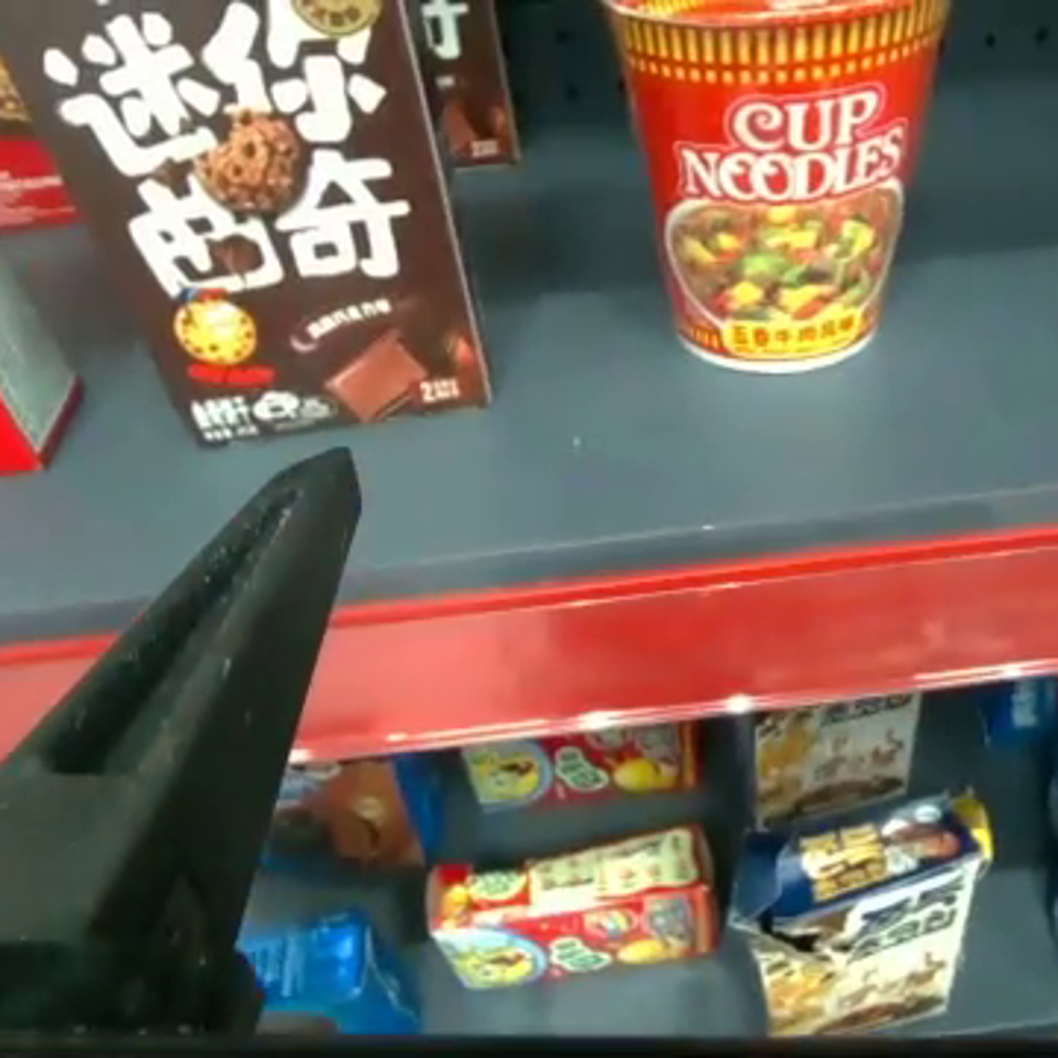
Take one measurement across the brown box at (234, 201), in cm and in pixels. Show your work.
Physical size ≈ 7.7 cm
Endpoints: (97, 232), (435, 157)
Size in the image = √((435 − 97)² + (232 − 157)²) = 346 px
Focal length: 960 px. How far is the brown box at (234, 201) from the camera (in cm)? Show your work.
Distance from the camera = focal length × physical size / size in the image = 960 × 7.7 / 346 = 21.4 cm
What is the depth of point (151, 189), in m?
0.20
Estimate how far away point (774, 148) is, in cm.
21.0
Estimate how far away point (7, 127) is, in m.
0.33
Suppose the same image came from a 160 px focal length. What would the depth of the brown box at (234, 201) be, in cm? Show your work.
Distance from the camera = focal length × physical size / size in the image = 160 × 7.7 / 346 = 3.6 cm
